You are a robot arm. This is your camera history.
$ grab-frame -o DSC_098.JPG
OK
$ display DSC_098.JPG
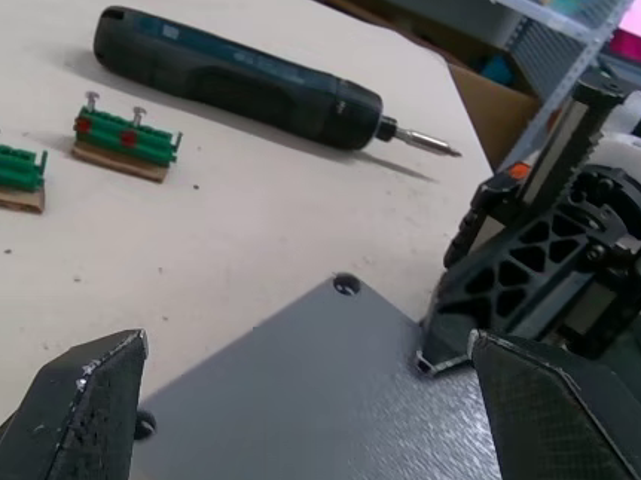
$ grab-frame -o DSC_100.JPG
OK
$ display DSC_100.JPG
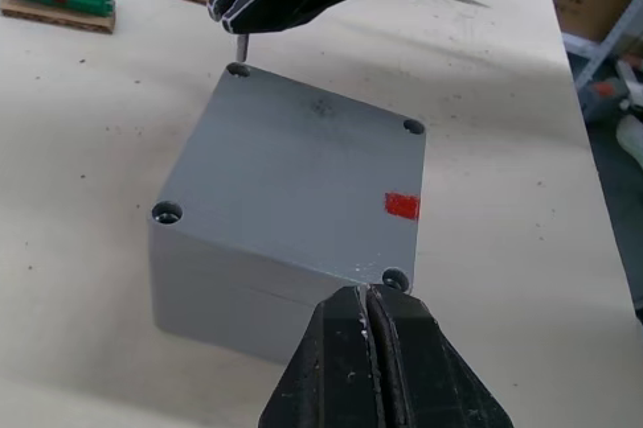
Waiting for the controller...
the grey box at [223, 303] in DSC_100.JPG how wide 2.8 inches
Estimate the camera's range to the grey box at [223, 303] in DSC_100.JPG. 6.0 inches
